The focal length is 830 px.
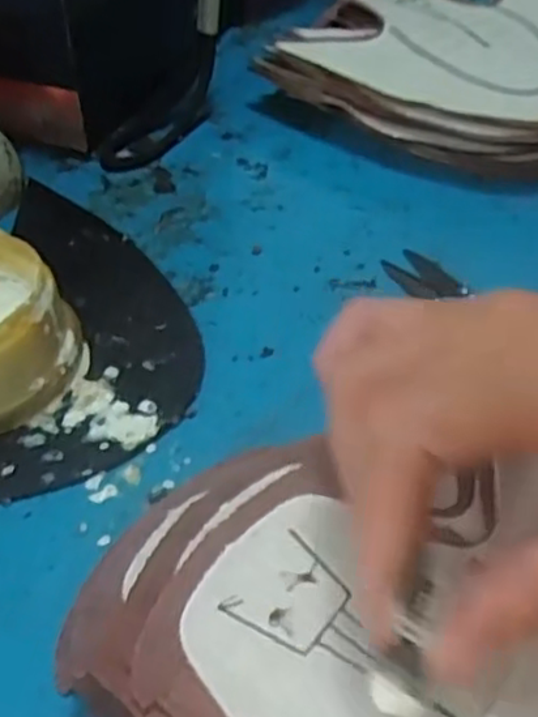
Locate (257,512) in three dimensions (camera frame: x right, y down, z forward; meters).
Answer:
(-0.003, 0.046, 0.254)

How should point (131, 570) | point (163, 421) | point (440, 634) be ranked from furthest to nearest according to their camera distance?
point (163, 421), point (131, 570), point (440, 634)

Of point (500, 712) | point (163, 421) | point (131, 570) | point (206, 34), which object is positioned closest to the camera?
point (500, 712)

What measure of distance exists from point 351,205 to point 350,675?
26.5cm

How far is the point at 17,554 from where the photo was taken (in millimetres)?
287

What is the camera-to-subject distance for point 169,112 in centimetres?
49.8

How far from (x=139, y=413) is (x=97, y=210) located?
146mm

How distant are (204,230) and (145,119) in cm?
11.5

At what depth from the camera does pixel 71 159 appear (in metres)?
0.469

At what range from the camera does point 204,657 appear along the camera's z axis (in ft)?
0.740

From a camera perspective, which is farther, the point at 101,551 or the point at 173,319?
the point at 173,319

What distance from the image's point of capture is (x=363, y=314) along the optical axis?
0.789ft

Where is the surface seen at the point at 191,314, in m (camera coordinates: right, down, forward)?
(-0.035, -0.020, 0.372)

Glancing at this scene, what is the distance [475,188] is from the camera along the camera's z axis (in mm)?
437

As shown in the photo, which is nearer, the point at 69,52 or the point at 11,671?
the point at 11,671

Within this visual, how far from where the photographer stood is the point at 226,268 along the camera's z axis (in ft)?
1.285

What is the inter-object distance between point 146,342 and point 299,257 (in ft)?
0.289

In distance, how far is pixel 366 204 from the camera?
16.96 inches

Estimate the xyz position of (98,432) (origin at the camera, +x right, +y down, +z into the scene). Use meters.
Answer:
(-0.065, 0.028, 0.320)

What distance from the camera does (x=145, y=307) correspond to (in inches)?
14.67

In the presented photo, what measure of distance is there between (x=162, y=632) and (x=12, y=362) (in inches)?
4.99

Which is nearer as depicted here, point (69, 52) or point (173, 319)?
point (173, 319)

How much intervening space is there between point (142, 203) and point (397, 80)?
6.07 inches
